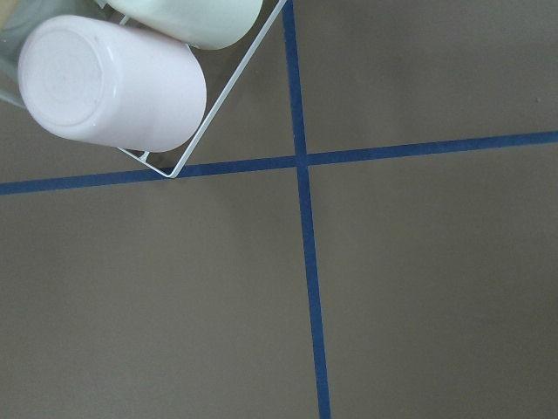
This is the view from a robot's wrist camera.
(1) How far into the scene is the spot at pixel (457, 346), counting from the camera? Measure in mm.
Solution: roughly 352 millimeters
(2) How far into the scene is the spot at pixel (49, 215), counting from the camera? Measure in mm.
Solution: roughly 355 millimeters
(3) How far into the scene is the spot at pixel (431, 303), counting from the camera? Measure in mm.
Solution: roughly 352 millimeters
(4) How far into the scene is the spot at pixel (102, 343), counting from the camera? Measure in mm.
Solution: roughly 357 millimeters
